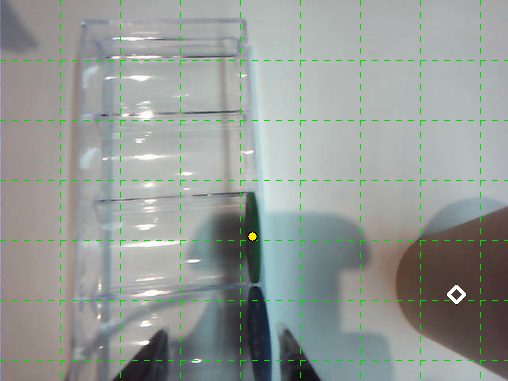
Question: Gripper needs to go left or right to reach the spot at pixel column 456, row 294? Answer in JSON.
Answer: {"result": "right"}

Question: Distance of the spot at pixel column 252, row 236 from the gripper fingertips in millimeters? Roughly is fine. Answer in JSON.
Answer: {"result_mm": 53}

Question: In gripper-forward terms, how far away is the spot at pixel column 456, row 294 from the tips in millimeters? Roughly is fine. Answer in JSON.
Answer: {"result_mm": 25}

